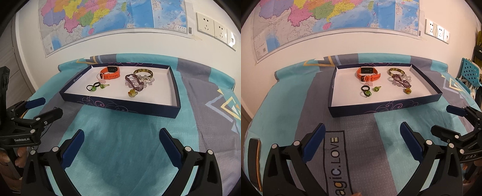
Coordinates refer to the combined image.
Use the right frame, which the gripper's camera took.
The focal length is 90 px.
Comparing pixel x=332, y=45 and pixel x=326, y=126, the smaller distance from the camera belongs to pixel x=326, y=126.
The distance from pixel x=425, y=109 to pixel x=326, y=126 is 23.0 centimeters.
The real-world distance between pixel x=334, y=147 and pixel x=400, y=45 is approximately 44.6 centimeters.
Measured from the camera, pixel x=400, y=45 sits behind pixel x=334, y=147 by 21.7 centimeters.
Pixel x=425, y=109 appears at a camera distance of 19.2 centimeters.
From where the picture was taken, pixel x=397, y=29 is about 30.0 centimeters away.
